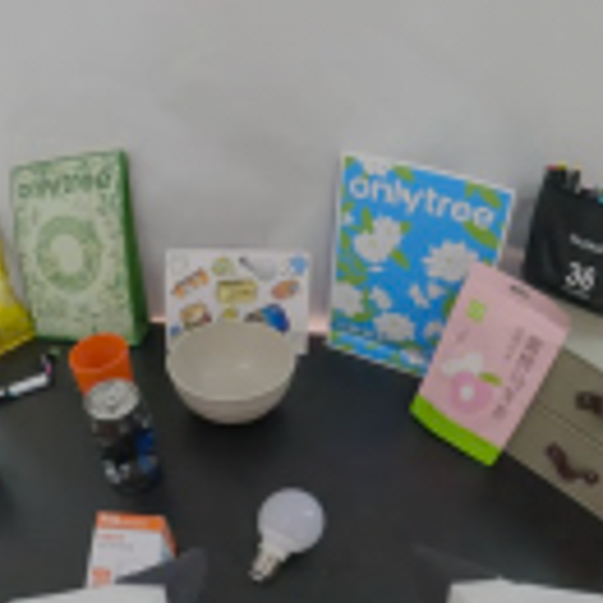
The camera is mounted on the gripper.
The cream bowl at column 232, row 370 and the dark counter at column 384, row 531: distance?
A) 6.8 inches
B) 29.8 inches
C) 18.2 inches
D) 11.2 inches
D)
From the blue box at column 411, row 264, how far is the pink box at column 490, row 365?
A) 3.1 inches
B) 6.1 inches
C) 1.6 inches
B)
Quick one: depth of the green box at column 75, row 246?
A) 43.1 inches
B) 20.0 inches
C) 9.3 inches
D) 4.3 inches
B)
For the cream bowl at column 232, row 370 and the soda can at column 121, row 430, whose distance to the camera is larger?
A) the soda can
B) the cream bowl
B)
I need the actual distance from the green box at column 75, row 246 to the soda can at column 121, row 430, not the on-screen one.
A) 12.5 inches
B) 6.1 inches
A)
From this vantage point, how far off is the white light bulb at column 283, row 527?
A) 11.4 inches
B) 24.9 inches
A)
Find the distance between the dark counter at column 384, row 531 and the camera.
A) 13.3 inches
B) 8.5 inches
A)
Tell me how far into the scene the blue box at column 411, row 264 sits, measured from the camera.
A) 34.9 inches
B) 64.0 inches
C) 117.3 inches
D) 19.0 inches
D)
